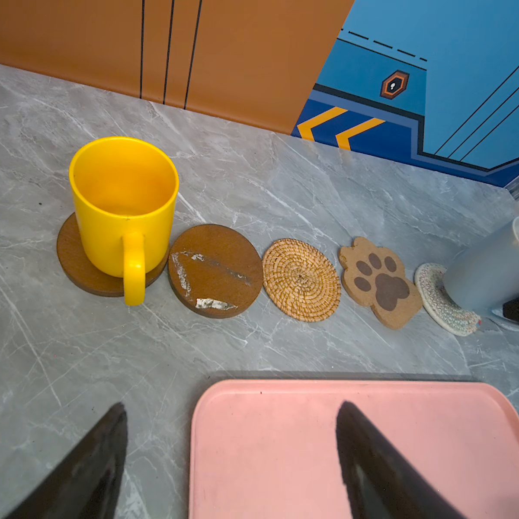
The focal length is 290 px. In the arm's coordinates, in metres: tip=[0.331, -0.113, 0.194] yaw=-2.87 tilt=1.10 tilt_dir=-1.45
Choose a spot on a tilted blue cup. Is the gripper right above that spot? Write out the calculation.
Tilted blue cup: at (494, 265)
Going straight down, the gripper lands at: (163, 454)
Offset right in the picture: about 0.342 m
Offset up in the picture: about 0.169 m
Picture right, in the arm's axes = (cos(yaw), sin(yaw)) = (cos(-2.87), sin(-2.87)) = (-0.963, -0.268)
Picture up, in the arm's axes = (-sin(yaw), cos(yaw)) = (0.268, -0.963)
Move = offset right * picture right + offset up * picture up = 0.342 * (-0.963, -0.268) + 0.169 * (0.268, -0.963) = (-0.284, -0.254) m
Goal = tip + move = (0.331, -0.113) + (-0.284, -0.254) = (0.047, -0.367) m
Distance to move = sqrt((-0.284)^2 + (-0.254)^2) = 0.381 m
Lined up (within 0.02 m)? 0.381 >= 0.02, so no
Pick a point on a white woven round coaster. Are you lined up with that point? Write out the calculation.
White woven round coaster: at (440, 296)
Going straight down, the gripper lands at: (163, 454)
Offset right in the picture: about 0.359 m
Offset up in the picture: about 0.176 m
Picture right, in the arm's axes = (cos(yaw), sin(yaw)) = (cos(-2.87), sin(-2.87)) = (-0.963, -0.268)
Picture up, in the arm's axes = (-sin(yaw), cos(yaw)) = (0.268, -0.963)
Move = offset right * picture right + offset up * picture up = 0.359 * (-0.963, -0.268) + 0.176 * (0.268, -0.963) = (-0.299, -0.266) m
Goal = tip + move = (0.331, -0.113) + (-0.299, -0.266) = (0.032, -0.379) m
Distance to move = sqrt((-0.299)^2 + (-0.266)^2) = 0.400 m
Lined up (within 0.02 m)? 0.400 >= 0.02, so no
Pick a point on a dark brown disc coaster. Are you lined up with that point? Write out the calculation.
Dark brown disc coaster: at (73, 265)
Going straight down, the gripper lands at: (163, 454)
Offset right in the picture: about -0.106 m
Offset up in the picture: about 0.143 m
Picture right, in the arm's axes = (cos(yaw), sin(yaw)) = (cos(-2.87), sin(-2.87)) = (-0.963, -0.268)
Picture up, in the arm's axes = (-sin(yaw), cos(yaw)) = (0.268, -0.963)
Move = offset right * picture right + offset up * picture up = -0.106 * (-0.963, -0.268) + 0.143 * (0.268, -0.963) = (0.140, -0.109) m
Goal = tip + move = (0.331, -0.113) + (0.140, -0.109) = (0.471, -0.222) m
Distance to move = sqrt(0.140^2 + (-0.109)^2) = 0.177 m
Lined up (within 0.02 m)? 0.177 >= 0.02, so no
